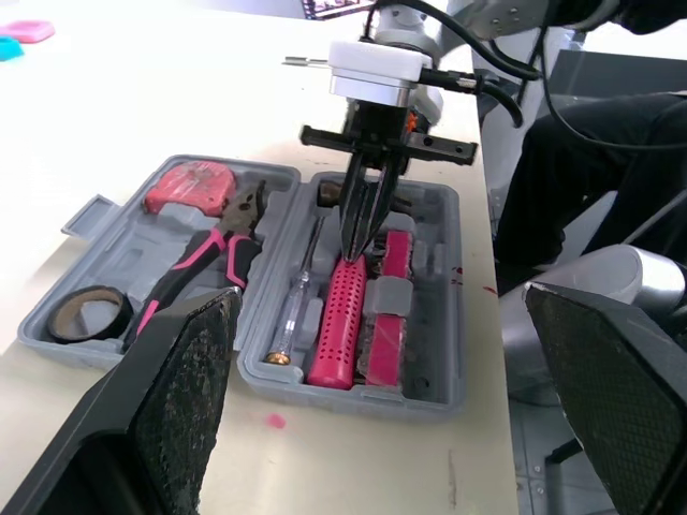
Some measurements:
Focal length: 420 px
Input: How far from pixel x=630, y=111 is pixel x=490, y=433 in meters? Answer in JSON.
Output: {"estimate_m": 0.809}
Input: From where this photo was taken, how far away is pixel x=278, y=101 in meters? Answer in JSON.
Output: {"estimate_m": 0.470}
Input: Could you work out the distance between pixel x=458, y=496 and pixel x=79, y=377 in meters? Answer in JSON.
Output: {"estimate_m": 0.200}
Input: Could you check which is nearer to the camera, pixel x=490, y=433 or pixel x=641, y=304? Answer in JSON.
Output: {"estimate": "pixel x=490, y=433"}
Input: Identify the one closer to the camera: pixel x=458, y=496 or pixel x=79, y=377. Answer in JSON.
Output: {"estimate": "pixel x=458, y=496"}
